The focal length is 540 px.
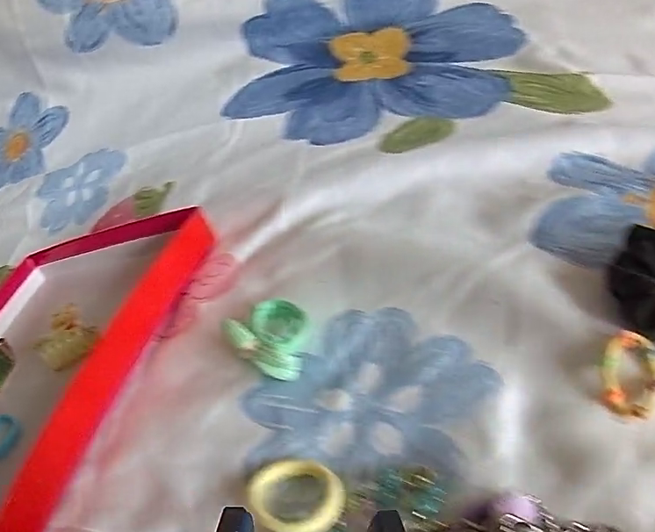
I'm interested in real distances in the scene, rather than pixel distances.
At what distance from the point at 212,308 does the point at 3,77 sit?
496 millimetres

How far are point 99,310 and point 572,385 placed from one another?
300mm

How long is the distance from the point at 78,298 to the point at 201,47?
308mm

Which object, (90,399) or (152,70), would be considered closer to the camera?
(90,399)

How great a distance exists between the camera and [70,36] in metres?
0.532

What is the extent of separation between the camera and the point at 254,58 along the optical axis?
21.07 inches

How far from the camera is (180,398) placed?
0.849 feet

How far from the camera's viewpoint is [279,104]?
1.589 feet

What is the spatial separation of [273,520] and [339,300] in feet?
0.395

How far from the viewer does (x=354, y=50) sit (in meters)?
0.496

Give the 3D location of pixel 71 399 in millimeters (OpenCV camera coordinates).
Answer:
(-125, 61, 237)

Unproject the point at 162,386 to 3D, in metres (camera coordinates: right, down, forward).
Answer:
(-0.087, 0.062, 0.270)

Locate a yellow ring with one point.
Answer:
(297,496)

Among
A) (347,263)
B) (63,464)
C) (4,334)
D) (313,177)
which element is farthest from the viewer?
(4,334)

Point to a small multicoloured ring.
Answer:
(633,376)

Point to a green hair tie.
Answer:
(273,341)

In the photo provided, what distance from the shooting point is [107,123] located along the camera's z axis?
559 mm

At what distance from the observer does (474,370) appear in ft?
0.720

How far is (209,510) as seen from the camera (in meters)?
0.202
